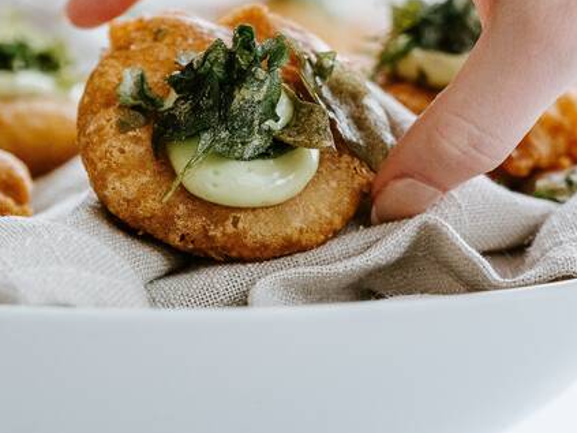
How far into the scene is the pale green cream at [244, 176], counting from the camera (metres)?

That's 0.369 m.

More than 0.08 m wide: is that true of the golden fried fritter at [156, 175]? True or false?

False.

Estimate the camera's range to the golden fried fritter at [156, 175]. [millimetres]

The camera is 376 mm from the golden fried fritter at [156, 175].

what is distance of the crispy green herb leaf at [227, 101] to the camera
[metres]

It's about 0.366 m away.

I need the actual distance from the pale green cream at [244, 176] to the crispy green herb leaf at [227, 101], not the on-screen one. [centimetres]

Approximately 1.6 cm.

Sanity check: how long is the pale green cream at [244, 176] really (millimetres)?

I'd guess 28 mm.

